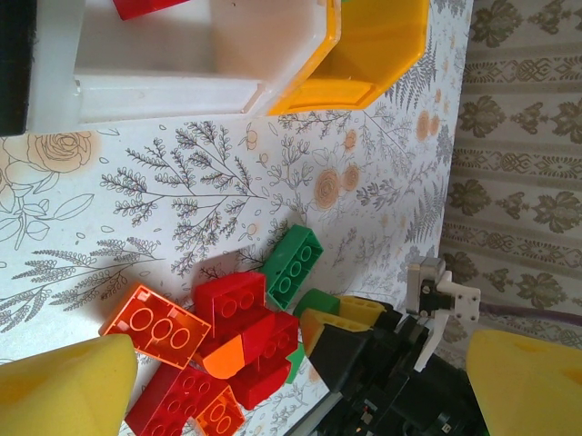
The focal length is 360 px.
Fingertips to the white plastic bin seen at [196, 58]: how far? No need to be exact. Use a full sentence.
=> From the fingertips, the distance to the white plastic bin seen at [196, 58] comes to 18cm.
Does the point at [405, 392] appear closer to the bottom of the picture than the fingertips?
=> Yes.
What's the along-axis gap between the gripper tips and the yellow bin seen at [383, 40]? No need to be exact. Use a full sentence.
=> For the fingertips to be even with the yellow bin seen at [383, 40], the arm must advance 23cm.
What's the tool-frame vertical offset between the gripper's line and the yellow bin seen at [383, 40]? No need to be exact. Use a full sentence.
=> In the end effector's frame, the yellow bin seen at [383, 40]'s up/down displacement from the approach line is 8cm up.
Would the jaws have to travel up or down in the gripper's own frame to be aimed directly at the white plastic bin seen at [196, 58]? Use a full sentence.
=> In the gripper's own frame, pointing straight at the white plastic bin seen at [196, 58] requires the gripper to move up.
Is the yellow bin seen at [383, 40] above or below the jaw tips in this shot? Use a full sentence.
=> The yellow bin seen at [383, 40] appears above the jaw tips in the shot.
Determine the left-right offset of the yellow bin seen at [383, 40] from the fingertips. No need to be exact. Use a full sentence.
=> Taken left-right from the claw, the yellow bin seen at [383, 40] is located 6cm to the right.
